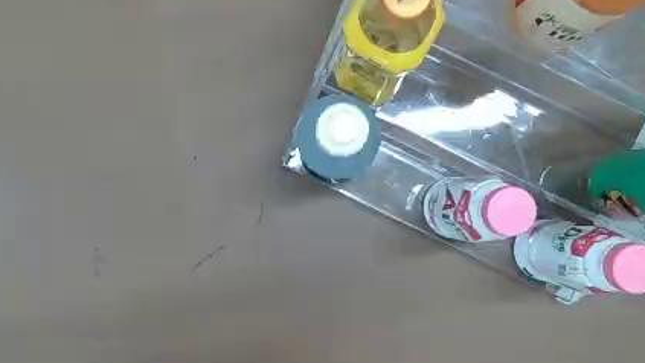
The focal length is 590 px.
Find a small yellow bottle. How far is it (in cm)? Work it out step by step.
Pixel: (394, 23)
Edge pixels: (349, 12), (424, 56)
Apparent span = sqrt((424 - 349)^2 + (56 - 12)^2) = 87 px
Physical span: about 5.8 cm
Depth = focal length * physical span / apparent span = 590 * 5.8 / 87 = 39.3 cm
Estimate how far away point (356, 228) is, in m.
0.664
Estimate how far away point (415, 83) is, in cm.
60.0
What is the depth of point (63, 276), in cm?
67.7
